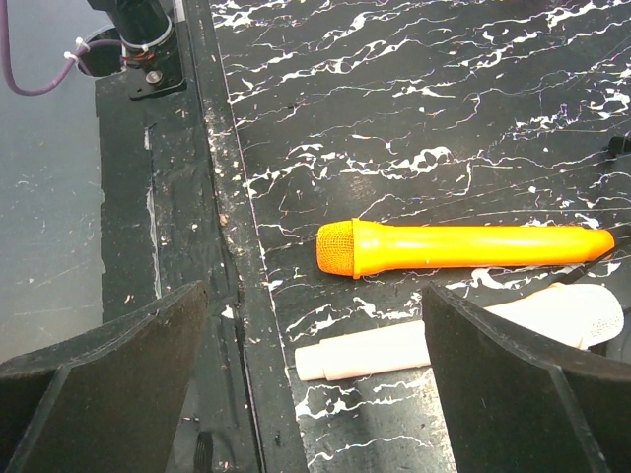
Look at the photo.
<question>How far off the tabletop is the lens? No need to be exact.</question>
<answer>33 centimetres</answer>
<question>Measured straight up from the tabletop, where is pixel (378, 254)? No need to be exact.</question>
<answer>4 centimetres</answer>
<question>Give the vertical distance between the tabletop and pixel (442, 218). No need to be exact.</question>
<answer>0 centimetres</answer>
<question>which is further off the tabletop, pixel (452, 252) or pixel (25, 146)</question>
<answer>pixel (452, 252)</answer>
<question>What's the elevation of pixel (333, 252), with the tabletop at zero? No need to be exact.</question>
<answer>4 centimetres</answer>
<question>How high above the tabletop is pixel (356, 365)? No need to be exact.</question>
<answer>3 centimetres</answer>
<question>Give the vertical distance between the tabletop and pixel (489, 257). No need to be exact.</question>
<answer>3 centimetres</answer>
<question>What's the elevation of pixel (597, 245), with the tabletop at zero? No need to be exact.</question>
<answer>3 centimetres</answer>
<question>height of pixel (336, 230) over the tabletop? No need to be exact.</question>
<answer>4 centimetres</answer>
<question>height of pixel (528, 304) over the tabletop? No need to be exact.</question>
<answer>4 centimetres</answer>
